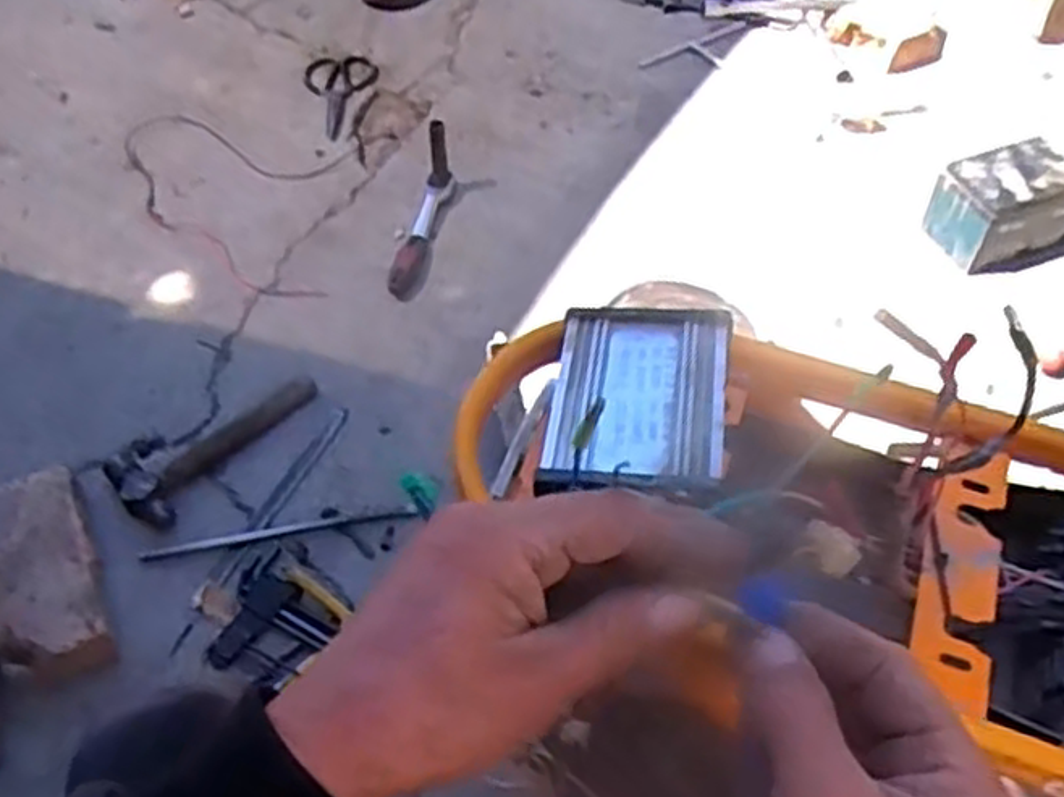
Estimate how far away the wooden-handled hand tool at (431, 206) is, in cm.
130.9
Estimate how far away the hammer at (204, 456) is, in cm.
115.1
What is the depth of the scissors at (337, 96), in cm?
156.6
